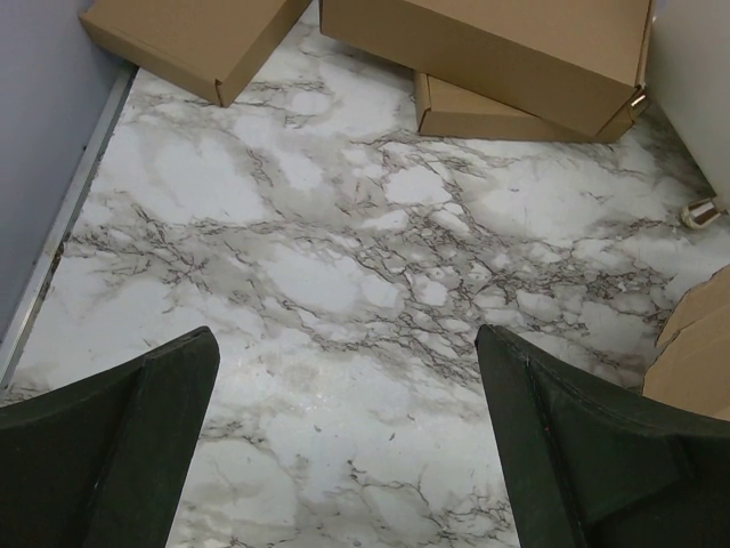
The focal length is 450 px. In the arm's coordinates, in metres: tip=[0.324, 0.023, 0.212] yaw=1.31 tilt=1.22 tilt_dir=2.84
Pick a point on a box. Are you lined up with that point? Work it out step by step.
Box: pixel (564, 62)
Spot straight below the gripper: (328, 394)
Offset right in the picture ≈ 0.170 m
Offset up in the picture ≈ 0.238 m
Picture right, in the arm's axes = (cos(yaw), sin(yaw)) = (cos(1.31), sin(1.31)) = (0.258, 0.966)
Picture up, in the arm's axes = (-sin(yaw), cos(yaw)) = (-0.966, 0.258)
Move = offset right * picture right + offset up * picture up = 0.170 * (0.258, 0.966) + 0.238 * (-0.966, 0.258) = (-0.186, 0.226) m
Goal = tip + move = (0.324, 0.023) + (-0.186, 0.226) = (0.138, 0.249) m
Length of the move = sqrt((-0.186)^2 + 0.226^2) = 0.293 m
Lined up (within 0.02 m)? 0.293 >= 0.02, so no
